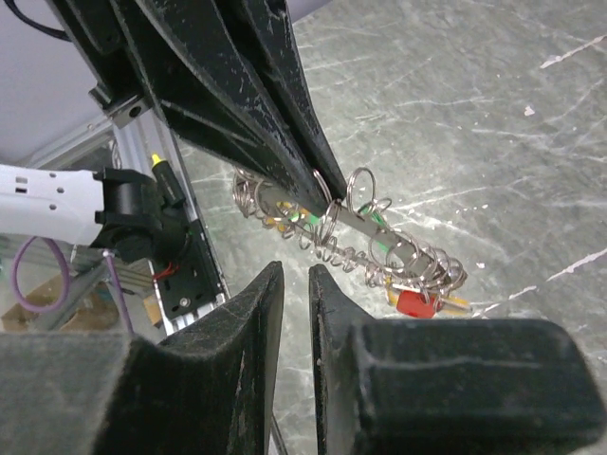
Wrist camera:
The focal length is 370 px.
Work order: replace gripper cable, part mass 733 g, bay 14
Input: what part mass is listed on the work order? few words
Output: 733 g
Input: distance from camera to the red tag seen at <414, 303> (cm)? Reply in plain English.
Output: Approximately 18.9 centimetres.
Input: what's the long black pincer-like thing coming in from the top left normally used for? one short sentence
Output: It's used to grip and move objects.
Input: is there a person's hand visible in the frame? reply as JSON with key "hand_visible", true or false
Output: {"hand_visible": false}
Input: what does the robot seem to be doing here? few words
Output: handling a bundle of looped metal wire
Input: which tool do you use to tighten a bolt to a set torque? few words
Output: a torque wrench
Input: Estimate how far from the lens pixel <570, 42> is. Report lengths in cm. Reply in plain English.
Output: About 46.6 centimetres.
